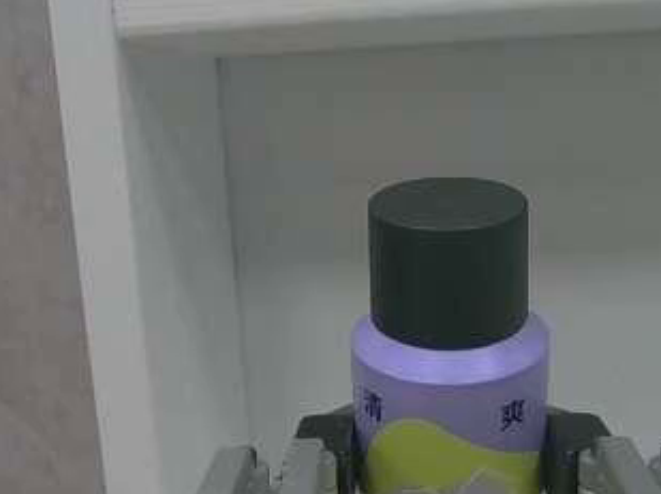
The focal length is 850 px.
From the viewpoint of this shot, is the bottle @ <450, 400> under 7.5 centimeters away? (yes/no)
no
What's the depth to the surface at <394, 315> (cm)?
The depth is 18.3 centimeters.
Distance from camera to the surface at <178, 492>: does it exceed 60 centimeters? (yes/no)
no
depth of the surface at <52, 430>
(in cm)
That's 37.1 centimeters.
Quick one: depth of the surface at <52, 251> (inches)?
Looks like 14.0 inches.
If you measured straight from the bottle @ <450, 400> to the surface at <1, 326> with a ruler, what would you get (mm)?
Looks like 253 millimeters.
